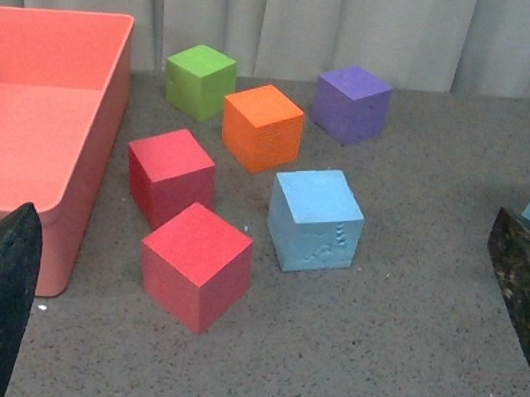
sideways and up-down TCP shift to the pink cube at (195, 259):
Left: 2.1 cm, then down: 20.5 cm.
tool tip to the pink cube at (195, 259) along axis:
20.4 cm.
